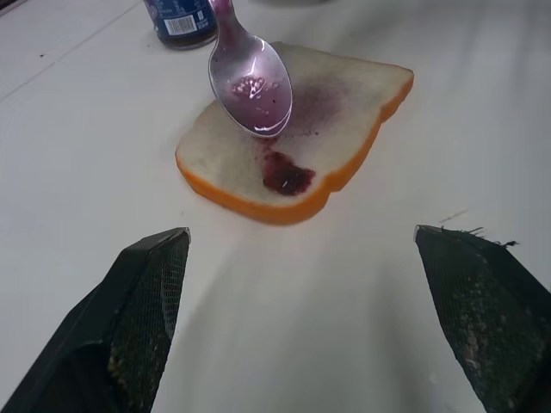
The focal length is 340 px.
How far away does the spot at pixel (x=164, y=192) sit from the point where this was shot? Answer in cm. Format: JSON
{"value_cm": 19.6}
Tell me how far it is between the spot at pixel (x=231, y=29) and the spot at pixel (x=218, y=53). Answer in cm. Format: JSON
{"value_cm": 1.0}
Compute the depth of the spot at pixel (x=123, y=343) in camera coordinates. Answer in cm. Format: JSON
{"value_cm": 6.1}
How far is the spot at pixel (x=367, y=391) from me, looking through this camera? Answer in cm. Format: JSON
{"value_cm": 12.2}
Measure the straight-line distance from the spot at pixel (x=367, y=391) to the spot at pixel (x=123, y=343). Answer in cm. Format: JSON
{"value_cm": 9.5}
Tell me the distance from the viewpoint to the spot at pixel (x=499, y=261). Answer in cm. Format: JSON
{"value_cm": 7.1}
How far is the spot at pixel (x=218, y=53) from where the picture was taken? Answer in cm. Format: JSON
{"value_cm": 13.2}
